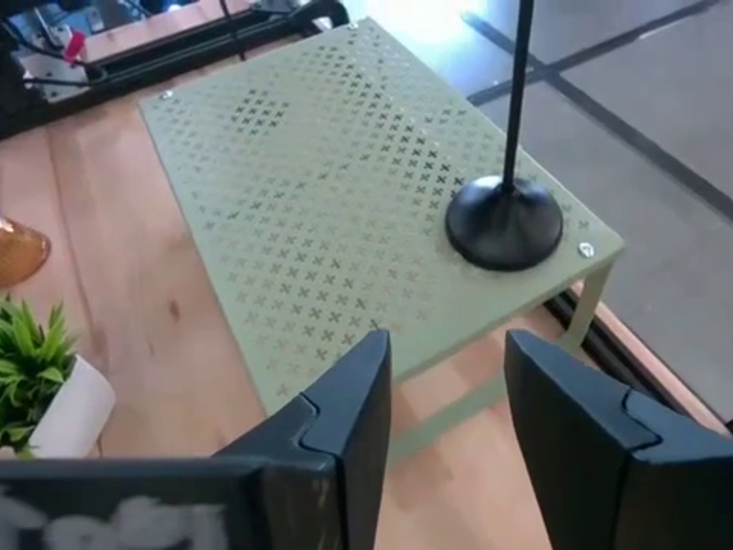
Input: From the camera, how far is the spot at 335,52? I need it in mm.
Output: 418 millimetres
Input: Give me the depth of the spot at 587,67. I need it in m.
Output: 1.916 metres
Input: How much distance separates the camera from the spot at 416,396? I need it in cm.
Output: 37.6 centimetres
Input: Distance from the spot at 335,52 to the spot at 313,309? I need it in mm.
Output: 249 millimetres
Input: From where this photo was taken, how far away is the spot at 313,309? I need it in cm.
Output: 27.3 centimetres
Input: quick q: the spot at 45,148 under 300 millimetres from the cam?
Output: nope
